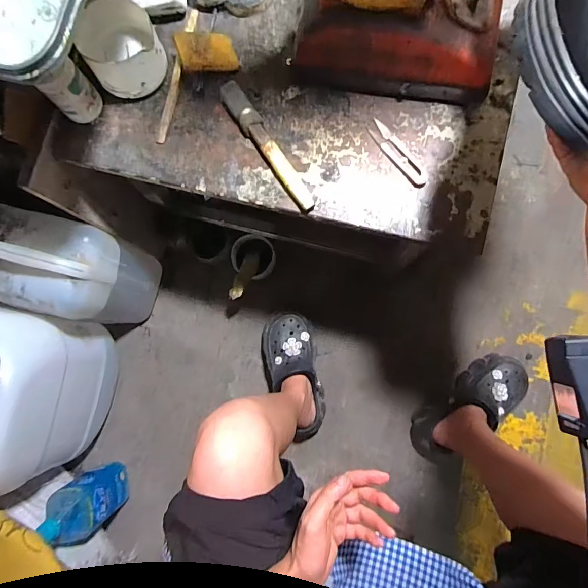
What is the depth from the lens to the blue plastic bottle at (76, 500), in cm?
71.5
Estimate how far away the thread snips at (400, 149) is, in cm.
47.8
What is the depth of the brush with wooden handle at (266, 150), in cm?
47.7
